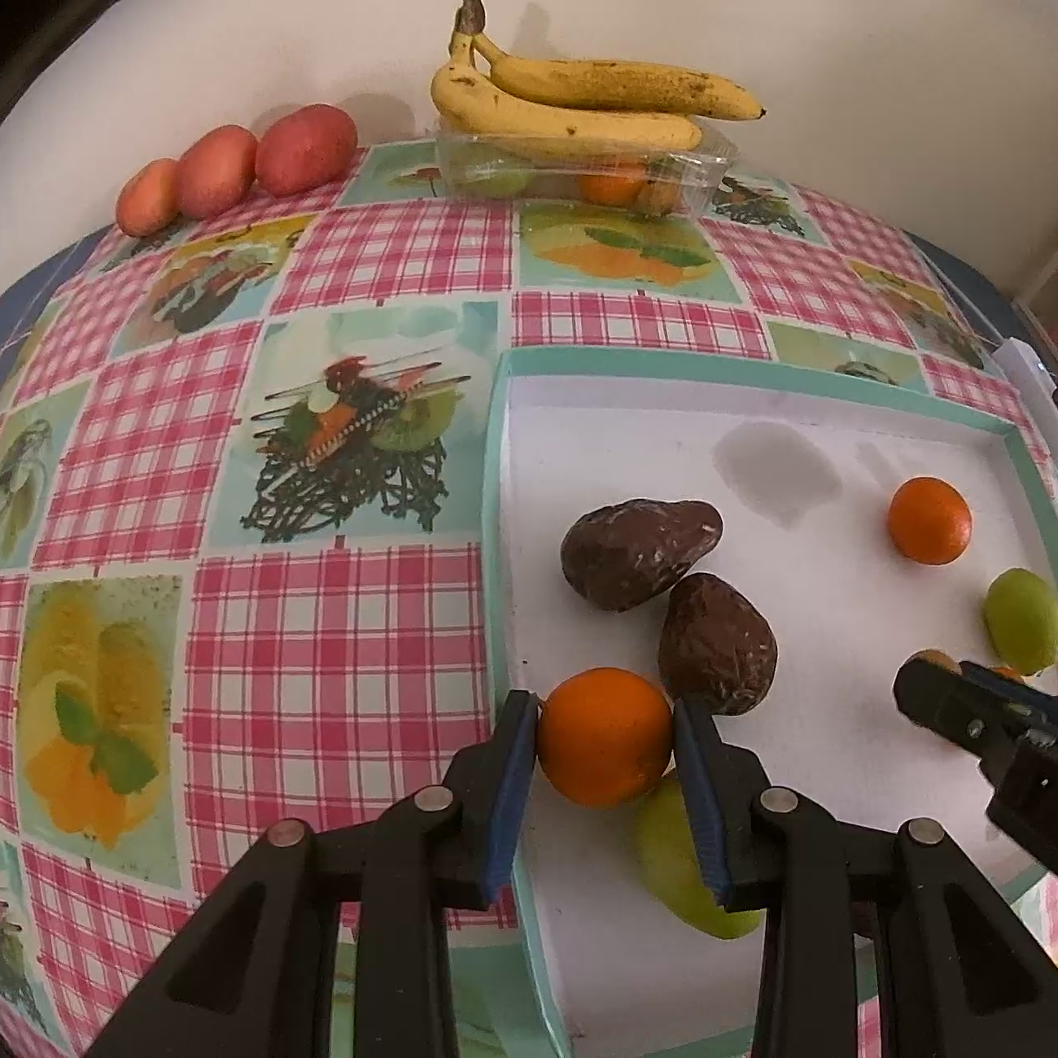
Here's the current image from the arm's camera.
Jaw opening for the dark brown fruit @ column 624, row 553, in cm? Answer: I'd estimate 3 cm.
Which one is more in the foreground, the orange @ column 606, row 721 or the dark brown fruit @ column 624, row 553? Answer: The orange is closest.
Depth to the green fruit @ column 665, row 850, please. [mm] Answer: 107 mm, roughly.
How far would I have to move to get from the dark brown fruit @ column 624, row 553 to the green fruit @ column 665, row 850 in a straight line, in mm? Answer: Around 78 mm.
